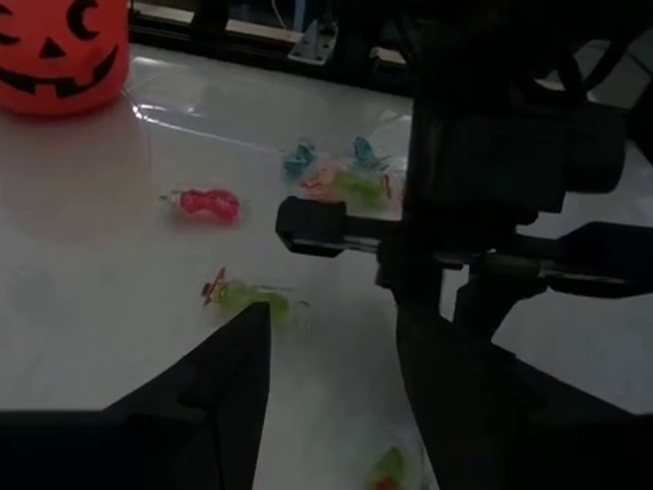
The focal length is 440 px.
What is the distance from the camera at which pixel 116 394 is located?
21.9cm

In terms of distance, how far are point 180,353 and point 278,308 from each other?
0.215 feet

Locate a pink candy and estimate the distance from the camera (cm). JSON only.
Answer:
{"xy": [206, 204], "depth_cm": 33.1}

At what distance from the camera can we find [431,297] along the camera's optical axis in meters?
0.21

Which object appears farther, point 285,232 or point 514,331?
point 514,331

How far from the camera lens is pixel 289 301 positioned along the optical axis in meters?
0.28

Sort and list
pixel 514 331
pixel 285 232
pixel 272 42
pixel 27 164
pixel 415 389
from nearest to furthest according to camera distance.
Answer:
pixel 415 389
pixel 285 232
pixel 514 331
pixel 27 164
pixel 272 42

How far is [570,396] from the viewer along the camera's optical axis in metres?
0.07

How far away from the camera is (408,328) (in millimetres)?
97

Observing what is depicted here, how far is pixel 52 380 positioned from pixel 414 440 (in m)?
0.19

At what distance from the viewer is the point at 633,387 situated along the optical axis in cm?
27.7

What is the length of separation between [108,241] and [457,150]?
0.24m

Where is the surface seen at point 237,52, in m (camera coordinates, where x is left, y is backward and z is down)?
(0.117, -0.570, -0.252)

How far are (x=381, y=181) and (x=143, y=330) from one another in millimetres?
229

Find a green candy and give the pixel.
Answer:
(256, 296)

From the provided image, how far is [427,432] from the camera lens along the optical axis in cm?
8.8

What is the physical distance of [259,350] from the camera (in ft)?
0.28

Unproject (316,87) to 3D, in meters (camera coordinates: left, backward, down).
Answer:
(0.013, -0.548, -0.195)

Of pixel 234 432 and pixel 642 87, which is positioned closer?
pixel 234 432
